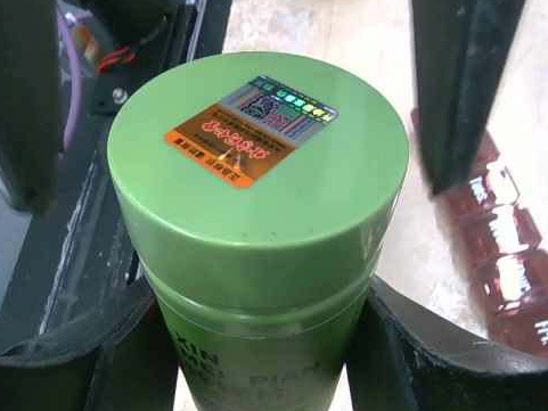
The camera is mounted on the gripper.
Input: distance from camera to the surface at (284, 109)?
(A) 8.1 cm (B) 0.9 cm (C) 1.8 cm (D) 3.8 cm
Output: (A) 8.1 cm
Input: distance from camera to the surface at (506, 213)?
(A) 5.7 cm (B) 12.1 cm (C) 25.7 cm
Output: (C) 25.7 cm
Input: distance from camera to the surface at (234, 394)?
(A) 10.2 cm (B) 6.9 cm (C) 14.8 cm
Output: (A) 10.2 cm
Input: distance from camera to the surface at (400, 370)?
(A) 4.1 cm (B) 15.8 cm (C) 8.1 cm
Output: (C) 8.1 cm
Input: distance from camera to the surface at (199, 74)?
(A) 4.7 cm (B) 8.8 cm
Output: (B) 8.8 cm
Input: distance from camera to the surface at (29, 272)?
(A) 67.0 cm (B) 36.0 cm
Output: (B) 36.0 cm
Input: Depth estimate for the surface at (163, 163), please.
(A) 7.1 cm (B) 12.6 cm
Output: (A) 7.1 cm
